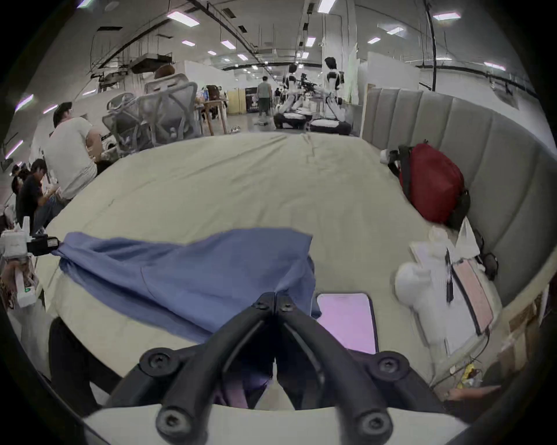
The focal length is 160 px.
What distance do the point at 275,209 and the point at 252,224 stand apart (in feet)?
0.20

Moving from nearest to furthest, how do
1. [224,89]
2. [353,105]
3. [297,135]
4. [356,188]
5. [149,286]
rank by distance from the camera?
1. [149,286]
2. [356,188]
3. [297,135]
4. [353,105]
5. [224,89]

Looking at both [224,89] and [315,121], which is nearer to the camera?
[315,121]

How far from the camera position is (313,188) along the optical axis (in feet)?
1.30

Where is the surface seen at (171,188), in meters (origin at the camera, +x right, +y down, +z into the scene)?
(-0.316, -0.101, 0.417)

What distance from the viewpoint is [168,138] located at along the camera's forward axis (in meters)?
1.18

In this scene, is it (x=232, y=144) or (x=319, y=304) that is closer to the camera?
(x=319, y=304)

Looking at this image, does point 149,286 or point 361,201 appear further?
point 361,201

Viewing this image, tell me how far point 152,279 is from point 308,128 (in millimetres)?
3776

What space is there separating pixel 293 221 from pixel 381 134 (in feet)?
2.45

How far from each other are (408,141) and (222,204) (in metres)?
0.71

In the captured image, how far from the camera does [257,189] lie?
393 mm

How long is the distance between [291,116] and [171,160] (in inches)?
127.55

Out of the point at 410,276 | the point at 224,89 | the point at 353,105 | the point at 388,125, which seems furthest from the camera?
the point at 224,89

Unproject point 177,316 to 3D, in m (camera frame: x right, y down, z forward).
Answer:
(-0.123, 0.115, 0.156)

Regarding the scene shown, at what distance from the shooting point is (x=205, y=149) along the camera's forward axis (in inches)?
27.25

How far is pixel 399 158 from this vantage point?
42.3cm

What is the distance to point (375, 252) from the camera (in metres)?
0.25

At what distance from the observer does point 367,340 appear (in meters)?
0.14

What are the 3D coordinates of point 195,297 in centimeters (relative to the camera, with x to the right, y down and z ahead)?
(-9.4, 8.4, 15.8)

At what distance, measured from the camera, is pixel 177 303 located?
0.494 feet

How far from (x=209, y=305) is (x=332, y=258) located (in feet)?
0.60

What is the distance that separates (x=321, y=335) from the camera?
0.205 feet
